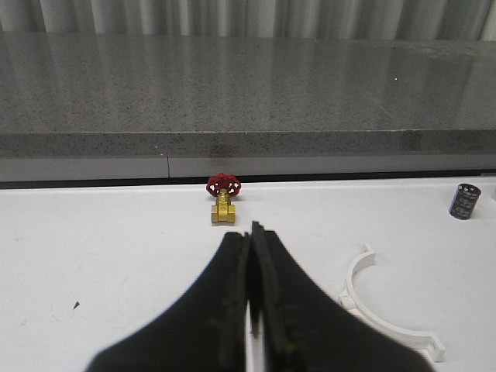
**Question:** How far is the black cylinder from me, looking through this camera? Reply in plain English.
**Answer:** The black cylinder sits 21.1 in from the camera.

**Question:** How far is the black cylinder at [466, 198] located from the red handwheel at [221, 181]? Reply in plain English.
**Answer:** Between the black cylinder at [466, 198] and the red handwheel at [221, 181], the distance is 13.6 in.

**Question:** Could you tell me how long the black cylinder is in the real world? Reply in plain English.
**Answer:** The actual length of the black cylinder is close to 2.1 in.

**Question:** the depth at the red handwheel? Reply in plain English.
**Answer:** In camera coordinates, the red handwheel has a depth of 21.9 in.

